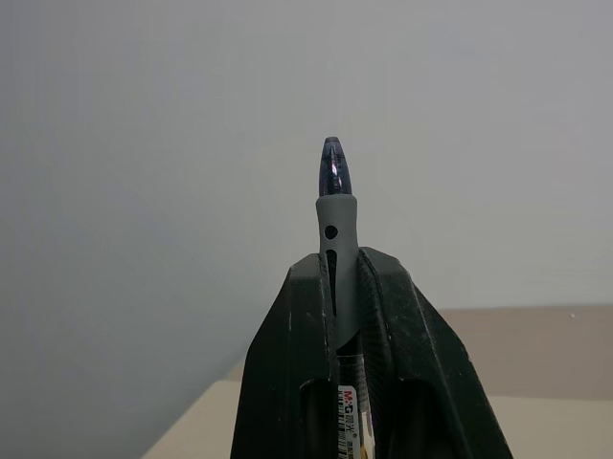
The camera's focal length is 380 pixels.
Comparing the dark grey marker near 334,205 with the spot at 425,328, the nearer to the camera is the spot at 425,328.
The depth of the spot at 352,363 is 8.7 centimeters.
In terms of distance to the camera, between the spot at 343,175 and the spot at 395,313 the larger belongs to the spot at 343,175.
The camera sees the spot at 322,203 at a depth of 9.7 centimeters.
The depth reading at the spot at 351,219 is 9.6 centimeters.
